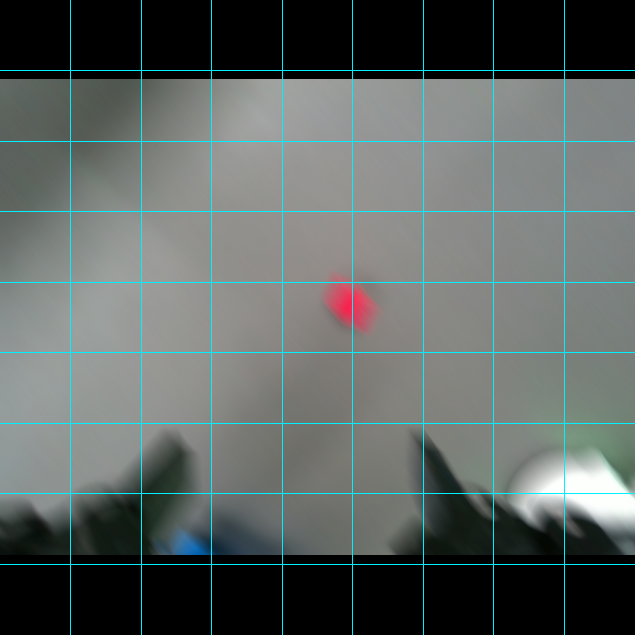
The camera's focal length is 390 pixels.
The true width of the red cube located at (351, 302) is 5 centimetres.
